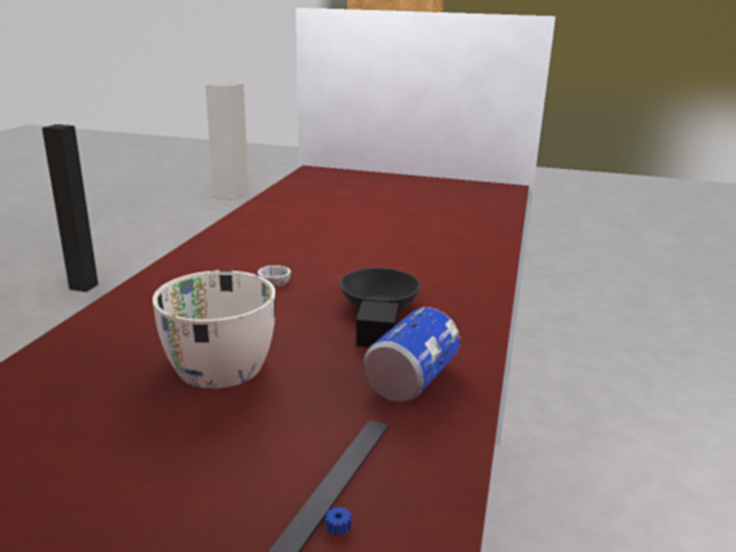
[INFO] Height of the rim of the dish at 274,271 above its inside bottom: 1.4 cm
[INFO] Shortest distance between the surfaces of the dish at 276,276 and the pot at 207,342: 16.8 cm
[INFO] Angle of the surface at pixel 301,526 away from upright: 90°
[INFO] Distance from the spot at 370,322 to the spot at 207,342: 21.7 cm
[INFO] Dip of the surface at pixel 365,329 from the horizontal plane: 90°
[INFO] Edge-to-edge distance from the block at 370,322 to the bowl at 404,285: 0.7 cm
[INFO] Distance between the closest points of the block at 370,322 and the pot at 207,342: 10.7 cm
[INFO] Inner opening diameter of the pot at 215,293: 13.2 cm
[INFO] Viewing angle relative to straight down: 67°
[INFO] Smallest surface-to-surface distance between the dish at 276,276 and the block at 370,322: 17.4 cm
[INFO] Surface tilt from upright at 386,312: 90°
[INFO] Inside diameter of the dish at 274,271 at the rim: 4.4 cm
